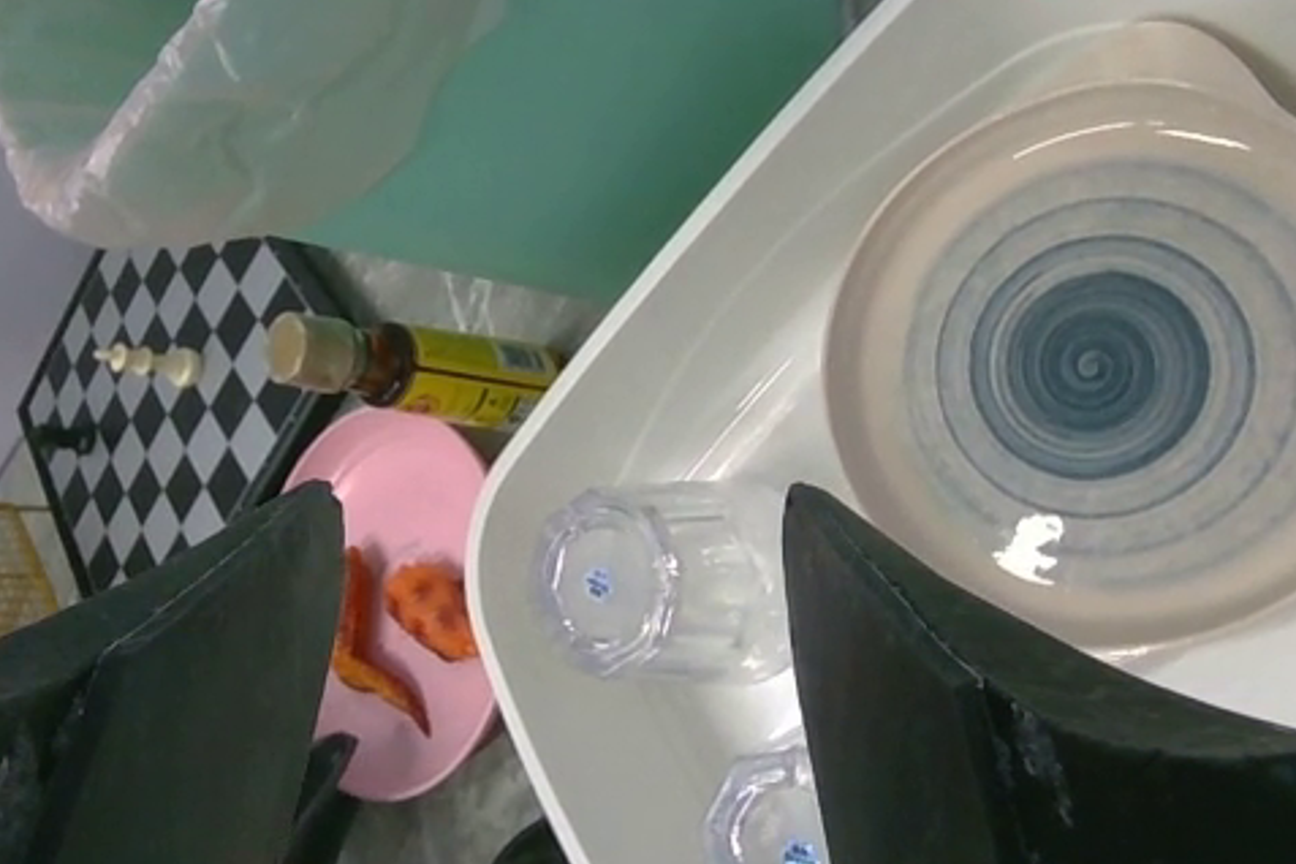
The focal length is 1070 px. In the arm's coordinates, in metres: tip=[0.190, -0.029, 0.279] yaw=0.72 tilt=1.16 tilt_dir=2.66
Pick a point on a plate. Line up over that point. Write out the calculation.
Plate: at (406, 479)
Spot straight below the gripper: (1110, 514)
Gap right in the image ≈ -0.350 m
Gap up in the image ≈ 0.021 m
Image right, in the arm's axes = (cos(yaw), sin(yaw)) = (cos(0.72), sin(0.72)) = (0.752, 0.659)
Image up, in the arm's axes = (-sin(yaw), cos(yaw)) = (-0.659, 0.752)
Move = gap right × image right + gap up × image up = -0.350 × (0.752, 0.659) + 0.021 × (-0.659, 0.752) = (-0.277, -0.215) m
New position = tip + move = (0.190, -0.029) + (-0.277, -0.215) = (-0.087, -0.244) m
Distance to move = √((-0.277)² + (-0.215)²) = 0.351 m
Lined up already (within 0.02 m)? 0.351 ≥ 0.02, so no
